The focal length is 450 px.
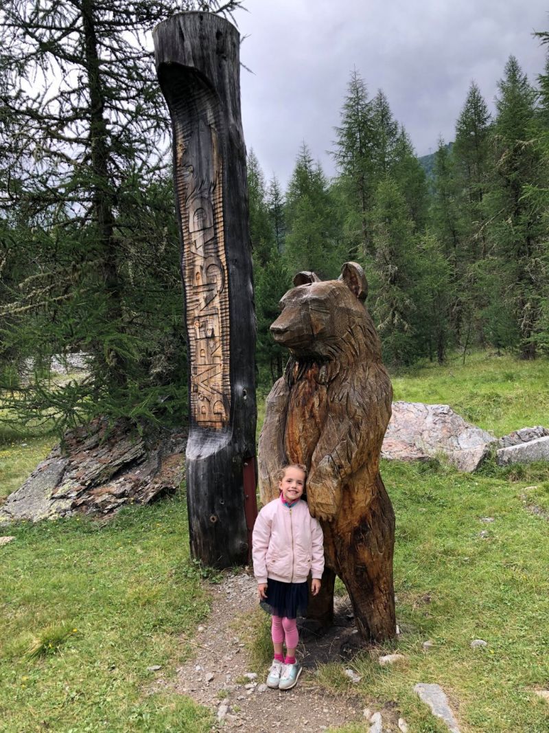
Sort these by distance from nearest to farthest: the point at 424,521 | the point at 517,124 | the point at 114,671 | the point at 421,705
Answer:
the point at 421,705 → the point at 114,671 → the point at 424,521 → the point at 517,124

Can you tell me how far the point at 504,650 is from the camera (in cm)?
290

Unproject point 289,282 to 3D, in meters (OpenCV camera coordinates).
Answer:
(0.46, -2.50, 13.57)

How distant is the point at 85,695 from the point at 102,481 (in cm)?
445

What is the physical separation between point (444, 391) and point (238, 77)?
33.1 ft

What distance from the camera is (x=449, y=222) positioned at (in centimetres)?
2661

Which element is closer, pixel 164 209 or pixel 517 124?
pixel 164 209

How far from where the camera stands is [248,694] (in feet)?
9.12

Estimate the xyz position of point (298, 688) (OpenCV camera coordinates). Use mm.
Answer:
(148, 1955, 2758)

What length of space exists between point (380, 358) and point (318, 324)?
21.5 inches

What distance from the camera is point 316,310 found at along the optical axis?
8.91ft

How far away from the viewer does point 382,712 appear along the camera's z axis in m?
2.44

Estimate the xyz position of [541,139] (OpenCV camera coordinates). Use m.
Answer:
(8.26, -7.02, 14.06)

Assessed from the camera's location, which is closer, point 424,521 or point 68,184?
point 424,521

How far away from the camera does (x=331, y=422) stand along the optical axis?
2.78 metres

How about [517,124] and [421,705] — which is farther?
[517,124]

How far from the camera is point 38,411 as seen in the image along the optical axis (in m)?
7.00

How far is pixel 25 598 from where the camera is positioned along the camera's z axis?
13.3 feet

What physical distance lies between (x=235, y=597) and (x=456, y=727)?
87.5 inches

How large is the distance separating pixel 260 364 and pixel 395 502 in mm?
8388

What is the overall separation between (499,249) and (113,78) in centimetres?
1467

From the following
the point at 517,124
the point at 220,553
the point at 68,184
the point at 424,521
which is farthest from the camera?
the point at 517,124

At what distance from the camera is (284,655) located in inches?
121
